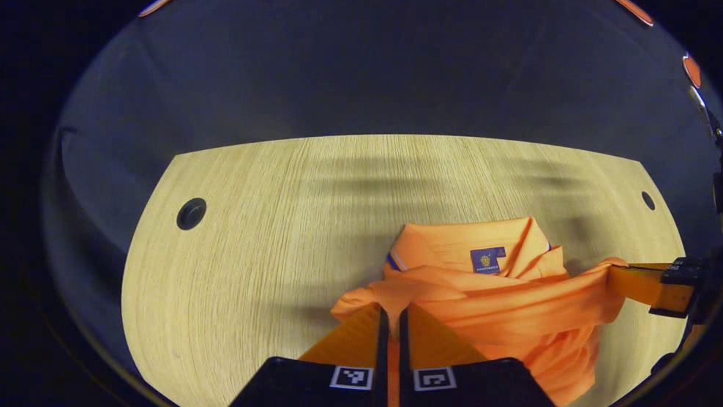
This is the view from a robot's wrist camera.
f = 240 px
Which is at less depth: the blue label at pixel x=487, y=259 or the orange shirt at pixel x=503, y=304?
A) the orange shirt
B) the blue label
A) the orange shirt
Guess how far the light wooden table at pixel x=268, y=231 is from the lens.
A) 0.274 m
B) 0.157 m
A) 0.274 m
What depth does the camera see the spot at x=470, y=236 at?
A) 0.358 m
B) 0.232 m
B) 0.232 m
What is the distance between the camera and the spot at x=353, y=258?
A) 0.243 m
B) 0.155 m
A) 0.243 m
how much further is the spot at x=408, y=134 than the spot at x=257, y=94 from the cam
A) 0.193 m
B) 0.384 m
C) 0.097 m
C) 0.097 m
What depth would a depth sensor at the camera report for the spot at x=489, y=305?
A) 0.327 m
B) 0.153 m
B) 0.153 m
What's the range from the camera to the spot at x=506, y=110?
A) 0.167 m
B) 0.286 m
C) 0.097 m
B) 0.286 m
